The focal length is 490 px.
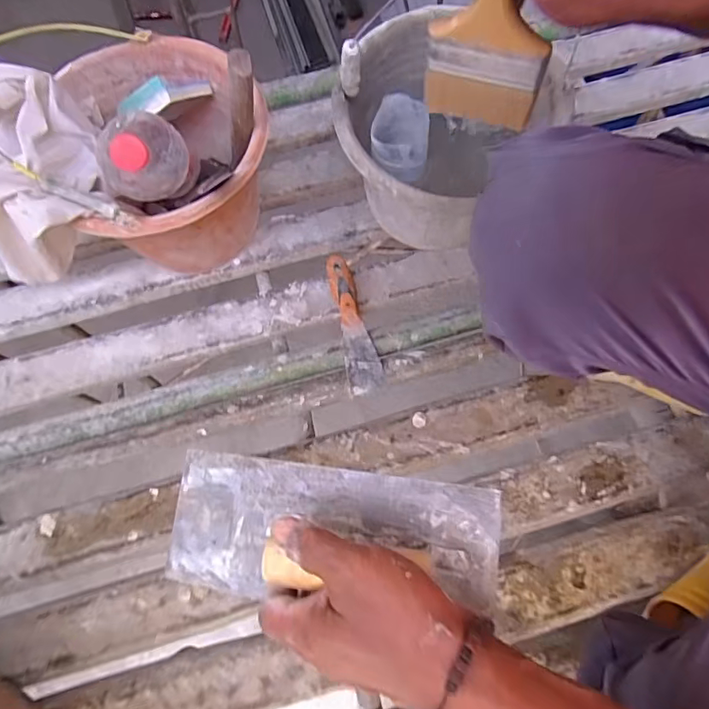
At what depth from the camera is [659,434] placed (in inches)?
24.18

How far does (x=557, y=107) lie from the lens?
555mm

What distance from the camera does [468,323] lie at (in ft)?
2.212

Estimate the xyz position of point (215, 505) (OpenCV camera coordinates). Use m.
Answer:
(-0.110, 0.119, 0.397)

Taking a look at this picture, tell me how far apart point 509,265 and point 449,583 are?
8.58 inches

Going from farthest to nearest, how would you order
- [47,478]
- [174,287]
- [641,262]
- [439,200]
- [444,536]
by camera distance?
[174,287], [47,478], [439,200], [444,536], [641,262]

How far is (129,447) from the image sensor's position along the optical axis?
2.084ft

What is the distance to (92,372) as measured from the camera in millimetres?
675

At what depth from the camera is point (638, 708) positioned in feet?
0.963

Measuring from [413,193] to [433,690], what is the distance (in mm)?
434

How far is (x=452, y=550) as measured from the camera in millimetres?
343

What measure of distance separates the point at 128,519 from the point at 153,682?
0.174 m

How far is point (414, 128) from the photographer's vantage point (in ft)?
1.854

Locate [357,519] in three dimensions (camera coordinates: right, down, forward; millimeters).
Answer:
(2, 120, 366)

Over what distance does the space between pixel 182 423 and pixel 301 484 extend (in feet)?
1.044

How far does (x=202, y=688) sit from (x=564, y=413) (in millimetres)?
520

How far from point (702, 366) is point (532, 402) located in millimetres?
304

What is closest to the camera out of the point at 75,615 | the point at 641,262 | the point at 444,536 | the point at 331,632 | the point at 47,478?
the point at 331,632

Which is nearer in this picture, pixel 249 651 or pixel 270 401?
pixel 249 651

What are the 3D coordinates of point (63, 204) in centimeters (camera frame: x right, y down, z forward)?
(-29.4, -15.2, 48.8)

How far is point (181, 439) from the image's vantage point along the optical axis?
2.116 ft

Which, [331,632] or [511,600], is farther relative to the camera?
[511,600]

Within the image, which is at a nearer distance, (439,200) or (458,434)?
(439,200)
